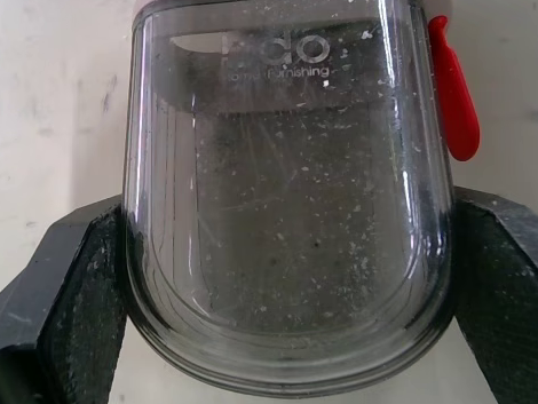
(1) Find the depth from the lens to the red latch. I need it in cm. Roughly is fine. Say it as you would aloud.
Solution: nine centimetres
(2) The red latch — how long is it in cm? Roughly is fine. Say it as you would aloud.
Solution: three centimetres
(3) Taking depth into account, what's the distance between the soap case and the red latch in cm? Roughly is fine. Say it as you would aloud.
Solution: four centimetres
